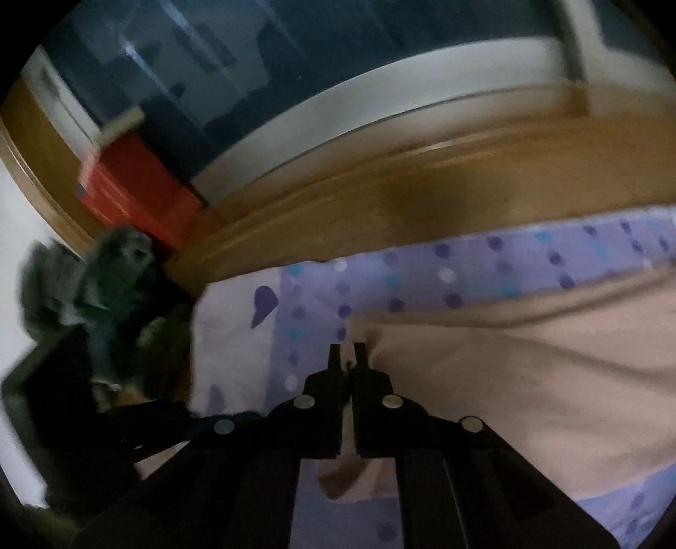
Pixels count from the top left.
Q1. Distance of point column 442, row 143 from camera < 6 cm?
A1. no

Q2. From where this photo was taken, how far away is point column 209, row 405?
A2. about 22.0 cm

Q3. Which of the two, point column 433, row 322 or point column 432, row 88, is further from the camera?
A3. point column 432, row 88

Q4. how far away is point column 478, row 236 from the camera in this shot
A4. about 16.4 cm

